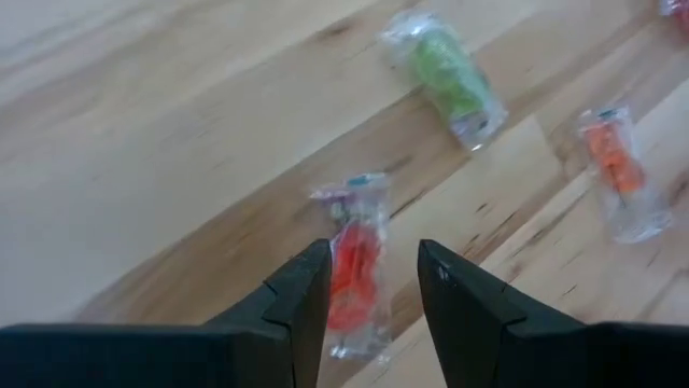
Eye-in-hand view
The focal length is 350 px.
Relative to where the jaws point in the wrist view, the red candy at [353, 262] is 21 millimeters down.
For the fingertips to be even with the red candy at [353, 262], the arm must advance 33 millimeters.
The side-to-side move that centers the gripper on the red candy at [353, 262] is 7 millimeters left.
